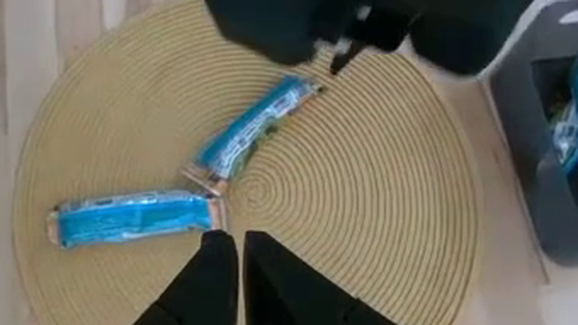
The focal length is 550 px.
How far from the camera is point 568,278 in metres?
0.465

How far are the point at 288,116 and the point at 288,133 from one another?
15 mm

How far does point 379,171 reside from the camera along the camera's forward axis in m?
0.465

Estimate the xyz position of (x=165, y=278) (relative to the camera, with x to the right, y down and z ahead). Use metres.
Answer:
(-0.093, 0.087, 0.408)

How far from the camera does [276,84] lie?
0.461 metres

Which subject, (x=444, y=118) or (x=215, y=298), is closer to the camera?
(x=215, y=298)

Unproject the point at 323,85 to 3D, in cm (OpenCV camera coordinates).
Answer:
(2.7, -6.5, 47.9)

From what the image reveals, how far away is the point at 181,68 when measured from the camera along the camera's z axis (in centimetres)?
46.2

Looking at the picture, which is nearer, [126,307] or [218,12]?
[218,12]

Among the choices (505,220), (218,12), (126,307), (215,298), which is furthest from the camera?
(505,220)

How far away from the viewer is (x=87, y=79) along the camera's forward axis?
1.462 feet

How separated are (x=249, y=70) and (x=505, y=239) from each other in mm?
245

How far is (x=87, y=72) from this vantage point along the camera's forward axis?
44.7 centimetres

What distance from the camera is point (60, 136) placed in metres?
0.427

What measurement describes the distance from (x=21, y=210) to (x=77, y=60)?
135 mm

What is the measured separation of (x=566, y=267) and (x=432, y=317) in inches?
4.58

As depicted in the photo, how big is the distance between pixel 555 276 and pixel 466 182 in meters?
0.095

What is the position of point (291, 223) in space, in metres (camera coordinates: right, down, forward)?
(0.000, 0.048, 0.439)

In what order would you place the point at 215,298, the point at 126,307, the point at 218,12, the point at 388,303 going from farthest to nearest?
the point at 388,303
the point at 126,307
the point at 218,12
the point at 215,298

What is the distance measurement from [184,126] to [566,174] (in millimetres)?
304

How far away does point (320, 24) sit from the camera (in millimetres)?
235

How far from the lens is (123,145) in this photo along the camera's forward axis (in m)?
0.433
